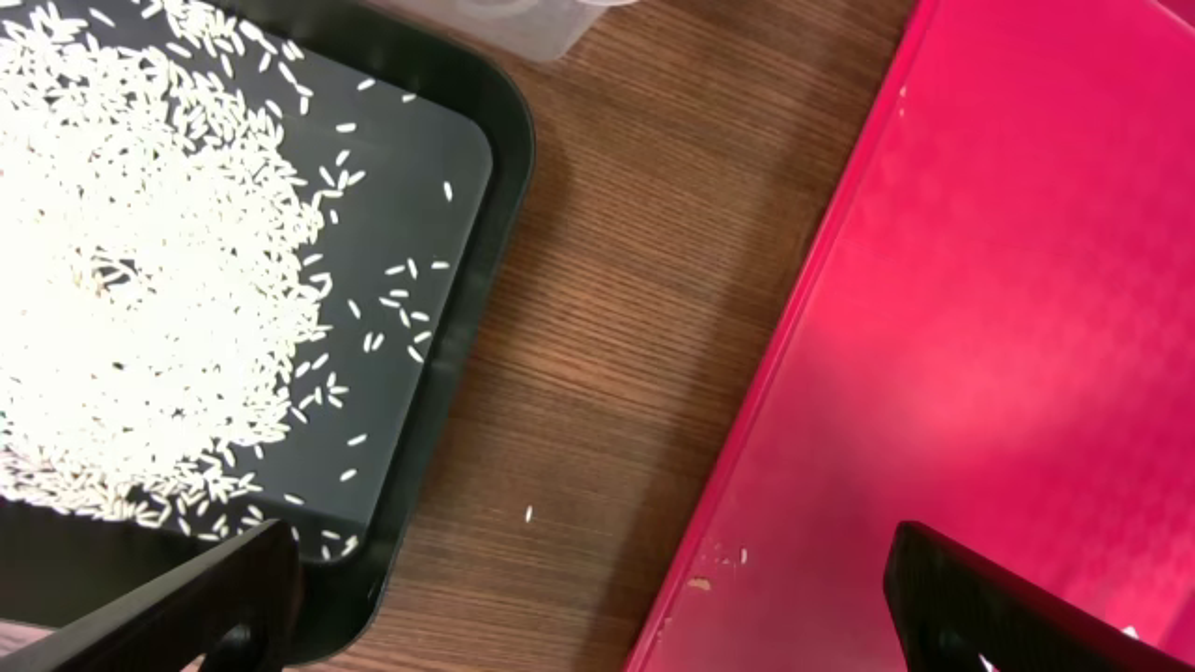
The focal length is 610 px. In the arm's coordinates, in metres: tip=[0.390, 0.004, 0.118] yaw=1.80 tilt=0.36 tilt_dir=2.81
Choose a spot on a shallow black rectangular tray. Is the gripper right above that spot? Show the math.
Shallow black rectangular tray: at (77, 560)
Spot straight below the gripper: (527, 377)
Gap right in the picture ≈ -0.140 m
Gap up in the picture ≈ -0.051 m
Picture right, in the arm's axes = (cos(yaw), sin(yaw)) = (cos(1.80), sin(1.80)) = (-0.227, 0.974)
Picture up, in the arm's axes = (-sin(yaw), cos(yaw)) = (-0.974, -0.227)
Move = gap right × picture right + gap up × picture up = -0.140 × (-0.227, 0.974) + (-0.051) × (-0.974, -0.227) = (0.081, -0.125) m
Target = tip + move = (0.390, 0.004) + (0.081, -0.125) = (0.471, -0.121) m
Distance to move = √(0.081² + (-0.125)²) = 0.149 m
Lined up (within 0.02 m)? 0.149 ≥ 0.02, so no
